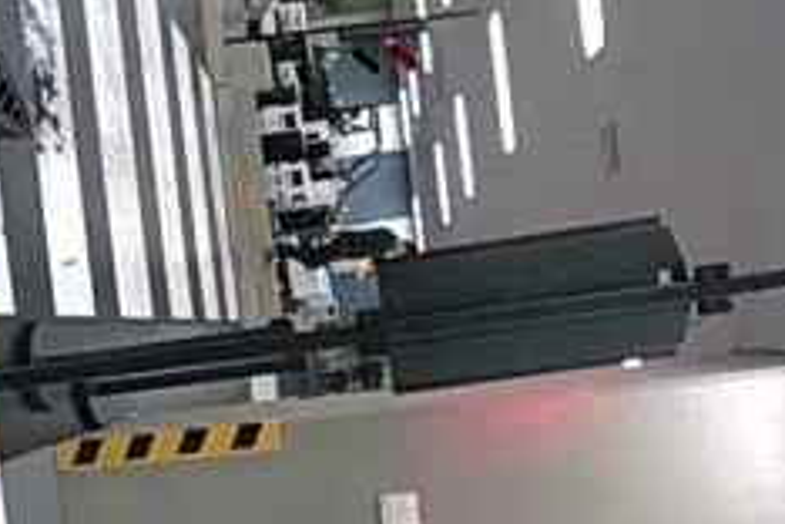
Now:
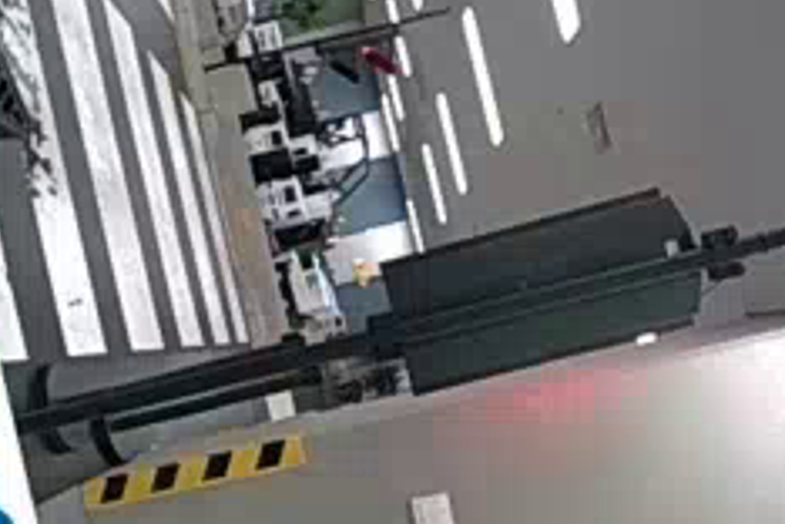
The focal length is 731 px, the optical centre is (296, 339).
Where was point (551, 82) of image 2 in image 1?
[569, 98]
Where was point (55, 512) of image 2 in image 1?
[24, 470]
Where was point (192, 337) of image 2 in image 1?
[184, 309]
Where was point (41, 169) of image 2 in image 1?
[49, 125]
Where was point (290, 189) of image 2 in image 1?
[297, 173]
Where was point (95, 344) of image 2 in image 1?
[84, 306]
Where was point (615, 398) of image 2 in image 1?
[592, 418]
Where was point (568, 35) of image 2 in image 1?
[591, 53]
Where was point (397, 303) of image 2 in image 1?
[388, 301]
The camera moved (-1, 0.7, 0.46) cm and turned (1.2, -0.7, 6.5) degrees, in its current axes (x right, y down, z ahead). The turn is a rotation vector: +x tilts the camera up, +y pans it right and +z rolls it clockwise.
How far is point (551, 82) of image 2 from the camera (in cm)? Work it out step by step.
In image 1: (569, 98)
Lens distortion: small
Corrected for the turn = (569, 98) rotated by (-1.2, 0.7, -6.5) degrees = (549, 84)
Shift in x = 549 − 551 = -2 px, too small to triangulate
Depth by eye ≈ 510.7 cm
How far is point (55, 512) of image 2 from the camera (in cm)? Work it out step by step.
In image 1: (24, 470)
Lens distortion: small
Corrected for the turn = (24, 470) rotated by (-1.2, 0.7, -6.5) degrees = (50, 515)
Shift in x = 50 − 55 = -5 px, too small to triangulate
Depth by eye ≈ 231.3 cm
